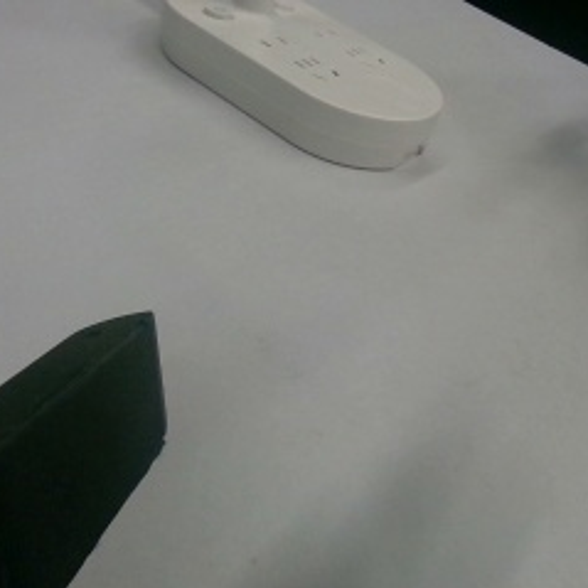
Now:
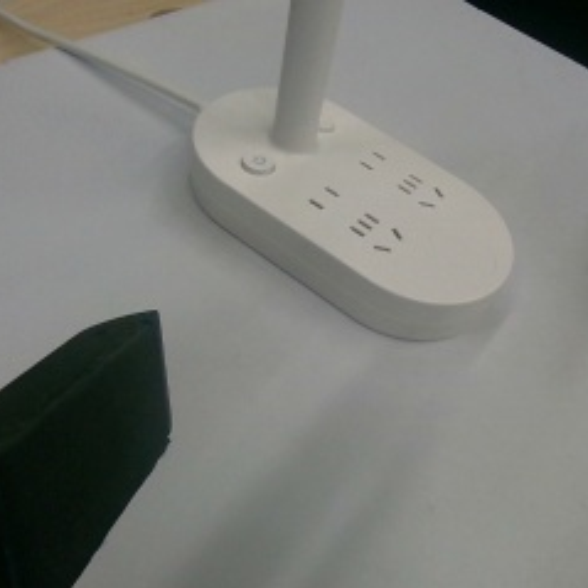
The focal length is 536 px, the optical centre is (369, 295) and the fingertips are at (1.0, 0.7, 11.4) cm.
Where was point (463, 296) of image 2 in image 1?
[395, 116]
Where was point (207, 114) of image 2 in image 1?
out of view
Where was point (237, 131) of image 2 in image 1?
out of view
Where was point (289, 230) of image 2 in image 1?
[239, 54]
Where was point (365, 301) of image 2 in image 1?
[302, 117]
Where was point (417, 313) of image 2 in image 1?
[351, 126]
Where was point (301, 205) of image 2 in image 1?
[253, 42]
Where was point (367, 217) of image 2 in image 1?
[311, 59]
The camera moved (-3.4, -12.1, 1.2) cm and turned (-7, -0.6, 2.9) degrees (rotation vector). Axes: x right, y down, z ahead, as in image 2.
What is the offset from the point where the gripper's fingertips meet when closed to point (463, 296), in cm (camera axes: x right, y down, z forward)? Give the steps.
Match in image 1: (395, 116)
Lens distortion: small
Without the rotation = (395, 116) rotated by (7, 0.6, -2.9) degrees = (391, 38)
Disparity in y = 38 - 296 = -258 px
Pixels from centre = 38 - 295 = -257 px
Depth = (focal length · move down - pixels from centre · move ahead) / disparity = (536 · (-12.1) - (-257) · 1.2) / (-258) = (-6485.6 - (-308.4)) / (-258) = -6177.2 / (-258) = 23.9 cm
Right of the camera = (x - centre x) · depth / focal length = (463 - 369) · 23.9 / 536 = 4.2 cm
Down from the camera = (y - centre y) · depth / focal length = (296 - 295) · 23.9 / 536 = 0.0 cm
From the fingertips = (right, down, depth) - fingertips = (4.2, 0.0, 23.9) - (1.0, 0.7, 11.4) = (3.2, -0.7, 12.5) cm
Between the fingers? no
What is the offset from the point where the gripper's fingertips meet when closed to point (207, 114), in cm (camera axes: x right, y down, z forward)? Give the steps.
Match in image 1: out of view, so can't triangulate
Depth ≈ 27.5 cm
Right of the camera = (x - centre x) · depth / focal length = (207 - 369) · 27.5 / 536 = -8.3 cm
Down from the camera = (y - centre y) · depth / focal length = (114 - 295) · 27.5 / 536 = -9.3 cm
From the fingertips = (right, down, depth) - fingertips = (-8.3, -9.3, 27.5) - (1.0, 0.7, 11.4) = (-9.3, -10.0, 16.1) cm
Between the fingers? no
